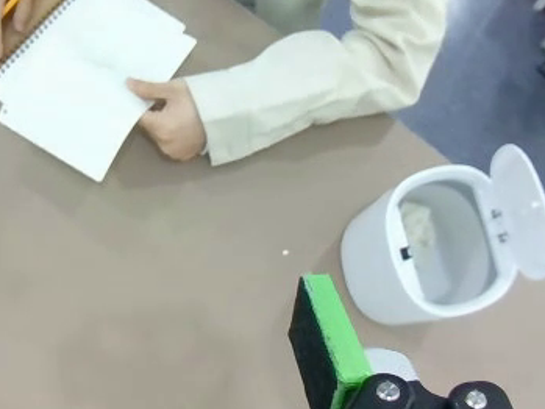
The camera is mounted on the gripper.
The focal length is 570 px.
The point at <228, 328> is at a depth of 0.571m.
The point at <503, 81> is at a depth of 1.820m.
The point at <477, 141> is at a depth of 1.735m.
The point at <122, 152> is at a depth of 0.596m.
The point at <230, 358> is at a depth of 0.564m.
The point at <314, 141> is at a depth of 0.639m.
